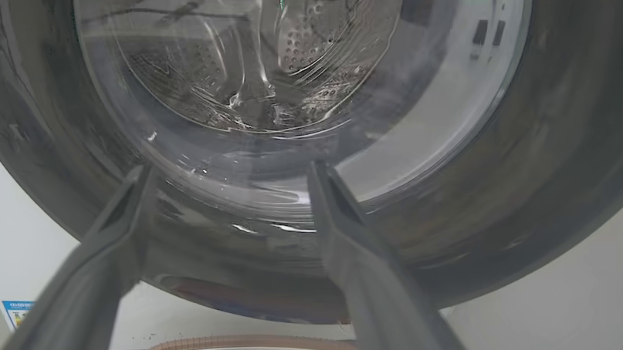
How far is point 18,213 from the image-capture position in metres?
0.34

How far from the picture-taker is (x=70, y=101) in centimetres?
28.1

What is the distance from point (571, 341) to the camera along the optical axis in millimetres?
712

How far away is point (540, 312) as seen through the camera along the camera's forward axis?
2.466 feet

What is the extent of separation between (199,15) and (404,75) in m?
0.20

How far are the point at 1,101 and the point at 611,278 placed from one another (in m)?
1.05

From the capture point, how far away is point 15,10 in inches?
8.96

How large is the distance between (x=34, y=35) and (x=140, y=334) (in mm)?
403

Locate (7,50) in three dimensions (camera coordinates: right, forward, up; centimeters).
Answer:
(-22.0, 23.7, 9.0)

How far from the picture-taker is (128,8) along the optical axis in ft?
0.94

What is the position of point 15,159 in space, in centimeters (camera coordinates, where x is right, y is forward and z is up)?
(-24.2, 27.5, 1.1)

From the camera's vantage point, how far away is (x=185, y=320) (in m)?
0.49

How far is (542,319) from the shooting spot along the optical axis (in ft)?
2.43

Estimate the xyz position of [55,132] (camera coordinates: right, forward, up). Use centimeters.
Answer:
(-20.8, 27.9, 3.4)

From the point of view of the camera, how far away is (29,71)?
0.25 m
